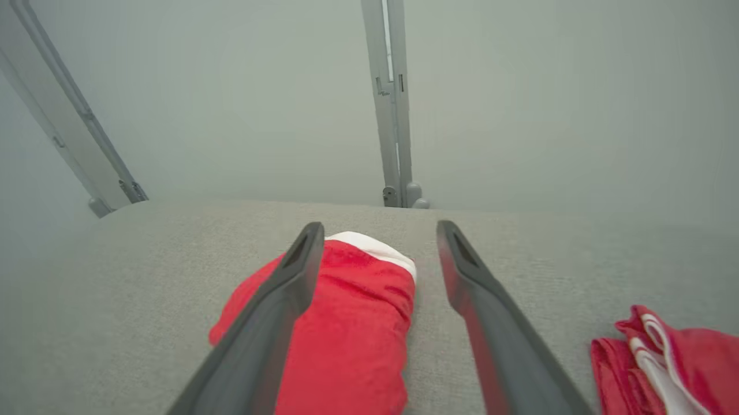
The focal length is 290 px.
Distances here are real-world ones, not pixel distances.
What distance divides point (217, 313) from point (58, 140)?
41.54 inches

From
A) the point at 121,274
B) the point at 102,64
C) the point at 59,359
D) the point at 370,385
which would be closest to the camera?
the point at 370,385

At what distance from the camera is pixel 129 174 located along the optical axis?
1058 mm

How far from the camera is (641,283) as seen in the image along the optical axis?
273mm

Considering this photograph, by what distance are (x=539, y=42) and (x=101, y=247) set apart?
0.818 meters

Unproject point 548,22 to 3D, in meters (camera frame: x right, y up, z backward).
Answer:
(0.304, 0.311, -0.478)

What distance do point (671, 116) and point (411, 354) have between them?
0.642 m

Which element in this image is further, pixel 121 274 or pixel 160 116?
pixel 160 116

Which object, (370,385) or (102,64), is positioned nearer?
(370,385)

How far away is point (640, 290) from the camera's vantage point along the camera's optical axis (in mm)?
266

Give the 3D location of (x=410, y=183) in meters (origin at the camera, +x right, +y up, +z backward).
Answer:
(0.103, 0.054, -0.736)

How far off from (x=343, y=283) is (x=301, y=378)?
0.077 metres

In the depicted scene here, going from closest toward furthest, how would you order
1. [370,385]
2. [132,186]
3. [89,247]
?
[370,385] → [89,247] → [132,186]

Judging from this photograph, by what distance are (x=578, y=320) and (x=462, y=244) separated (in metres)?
0.234

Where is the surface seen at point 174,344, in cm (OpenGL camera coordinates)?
(-19.2, -13.8, -27.2)

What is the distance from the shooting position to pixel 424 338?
24.8cm

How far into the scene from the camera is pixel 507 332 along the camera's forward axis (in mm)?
66

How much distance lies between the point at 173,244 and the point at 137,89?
2.188 feet

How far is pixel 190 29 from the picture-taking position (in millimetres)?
641

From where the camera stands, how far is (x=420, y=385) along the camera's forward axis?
0.710ft

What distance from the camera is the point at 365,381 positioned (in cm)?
18.6

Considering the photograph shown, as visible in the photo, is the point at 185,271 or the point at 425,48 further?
the point at 425,48

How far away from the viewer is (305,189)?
2.737ft
